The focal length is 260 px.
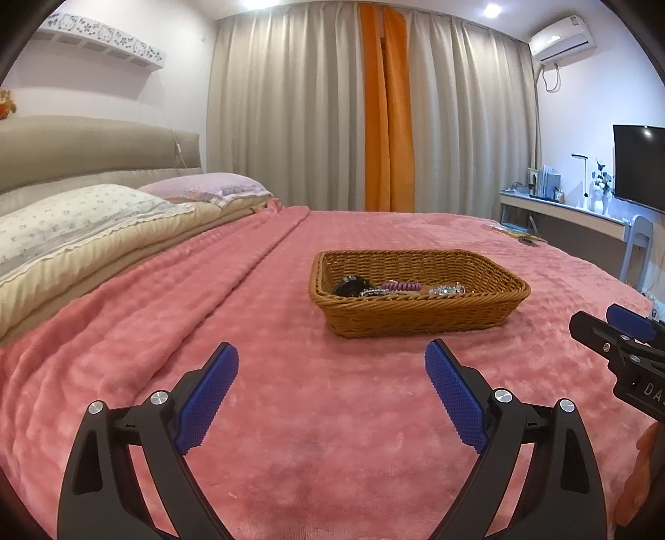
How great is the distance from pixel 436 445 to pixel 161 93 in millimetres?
2051

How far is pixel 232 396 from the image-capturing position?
19.6 centimetres

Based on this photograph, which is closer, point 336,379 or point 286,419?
point 286,419

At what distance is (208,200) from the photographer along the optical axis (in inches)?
30.66

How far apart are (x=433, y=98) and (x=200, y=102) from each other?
1972mm

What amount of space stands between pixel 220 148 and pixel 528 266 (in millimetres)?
2304

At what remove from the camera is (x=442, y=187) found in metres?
1.933

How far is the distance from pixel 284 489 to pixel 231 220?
0.901 m

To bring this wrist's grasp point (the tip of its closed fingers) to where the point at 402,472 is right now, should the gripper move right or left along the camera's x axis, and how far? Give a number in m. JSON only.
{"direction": "right", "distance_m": 0.047}

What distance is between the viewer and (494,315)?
10.68 inches

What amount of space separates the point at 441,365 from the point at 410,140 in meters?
2.149

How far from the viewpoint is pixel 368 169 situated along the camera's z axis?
190.4 cm

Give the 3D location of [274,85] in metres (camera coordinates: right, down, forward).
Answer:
(-0.478, -1.581, 1.659)

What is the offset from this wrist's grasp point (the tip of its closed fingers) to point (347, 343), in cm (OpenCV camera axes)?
(1.7, 4.1, 14.9)

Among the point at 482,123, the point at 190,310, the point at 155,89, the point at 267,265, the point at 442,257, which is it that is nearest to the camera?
the point at 190,310

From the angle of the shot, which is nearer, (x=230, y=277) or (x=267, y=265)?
(x=230, y=277)

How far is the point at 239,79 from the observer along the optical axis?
1.649 metres

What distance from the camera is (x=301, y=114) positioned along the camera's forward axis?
5.750 ft

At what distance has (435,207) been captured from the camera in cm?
199.4

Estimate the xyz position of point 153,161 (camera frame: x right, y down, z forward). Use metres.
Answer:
(-0.958, -0.613, 1.026)

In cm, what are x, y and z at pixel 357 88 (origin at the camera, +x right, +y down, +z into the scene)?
(20.6, -150.2, 165.3)

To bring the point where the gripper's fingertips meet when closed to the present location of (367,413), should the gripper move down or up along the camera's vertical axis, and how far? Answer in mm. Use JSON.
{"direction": "down", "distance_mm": 77}

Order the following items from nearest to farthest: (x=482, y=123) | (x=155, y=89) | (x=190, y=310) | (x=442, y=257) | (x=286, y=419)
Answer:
(x=286, y=419), (x=190, y=310), (x=442, y=257), (x=155, y=89), (x=482, y=123)

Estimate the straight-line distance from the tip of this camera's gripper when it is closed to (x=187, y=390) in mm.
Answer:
77

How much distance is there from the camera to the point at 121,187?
0.463 meters

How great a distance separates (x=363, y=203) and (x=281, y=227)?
4.108ft

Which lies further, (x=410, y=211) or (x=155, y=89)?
(x=410, y=211)
